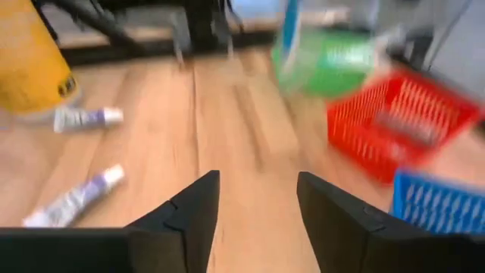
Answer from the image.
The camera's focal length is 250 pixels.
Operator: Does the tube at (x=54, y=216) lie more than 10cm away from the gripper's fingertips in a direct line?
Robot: Yes
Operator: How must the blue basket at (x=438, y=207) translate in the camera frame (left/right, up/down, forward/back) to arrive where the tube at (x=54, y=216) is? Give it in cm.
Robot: 36.9cm to the left / 1.7cm down / 2.8cm forward
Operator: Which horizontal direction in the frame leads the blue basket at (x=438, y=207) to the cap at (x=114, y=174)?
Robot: Left
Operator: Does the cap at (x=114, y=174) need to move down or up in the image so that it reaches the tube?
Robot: Down
